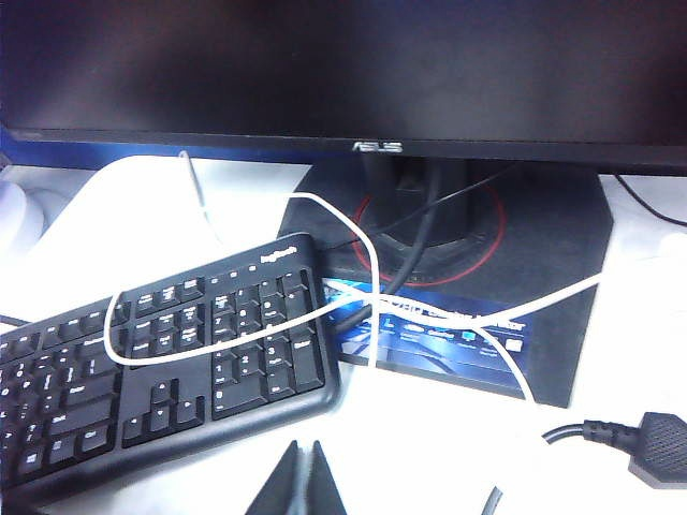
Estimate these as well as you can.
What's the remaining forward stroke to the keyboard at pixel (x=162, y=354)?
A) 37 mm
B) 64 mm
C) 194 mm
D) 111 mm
C) 194 mm
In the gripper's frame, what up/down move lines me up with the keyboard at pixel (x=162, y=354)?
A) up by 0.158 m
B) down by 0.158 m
B) down by 0.158 m
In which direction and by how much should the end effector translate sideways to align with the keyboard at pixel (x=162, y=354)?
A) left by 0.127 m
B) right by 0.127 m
A) left by 0.127 m
